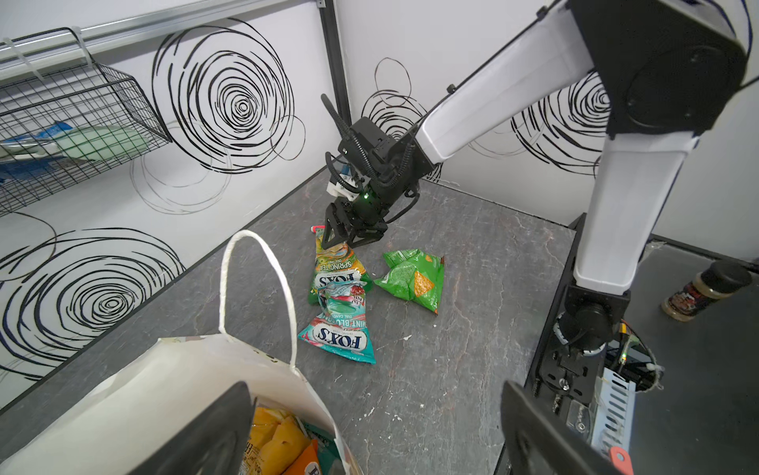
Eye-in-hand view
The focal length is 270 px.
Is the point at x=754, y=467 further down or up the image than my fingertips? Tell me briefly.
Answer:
The point at x=754, y=467 is further down in the image.
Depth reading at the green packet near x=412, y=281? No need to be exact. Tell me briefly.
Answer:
About 49 cm from the camera.
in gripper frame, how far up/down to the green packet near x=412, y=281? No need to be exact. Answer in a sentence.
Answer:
Move 20 cm down.
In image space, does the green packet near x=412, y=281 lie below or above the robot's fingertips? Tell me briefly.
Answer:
The green packet near x=412, y=281 appears above the robot's fingertips in the photo.
